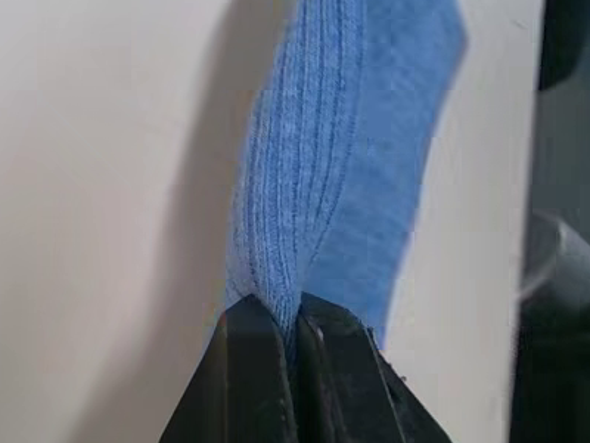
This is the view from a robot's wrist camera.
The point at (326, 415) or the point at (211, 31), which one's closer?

Should be the point at (326, 415).

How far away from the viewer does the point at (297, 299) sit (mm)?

It's roughly 90 millimeters from the lens.

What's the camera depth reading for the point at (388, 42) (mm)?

Roughly 148 millimeters.

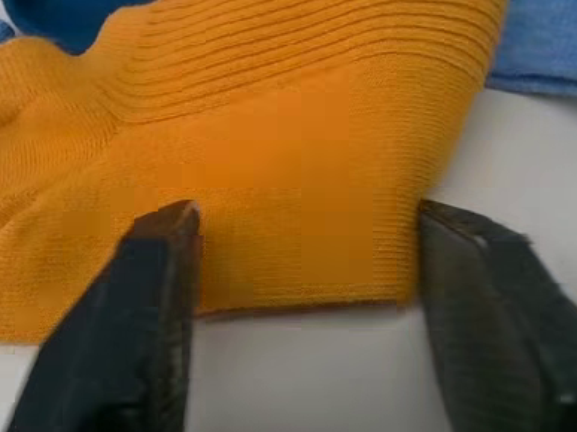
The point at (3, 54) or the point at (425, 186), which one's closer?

Should be the point at (425, 186).

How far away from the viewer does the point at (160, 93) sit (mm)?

It's roughly 127 millimeters from the lens.

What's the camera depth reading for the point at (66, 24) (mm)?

Roughly 174 millimeters.

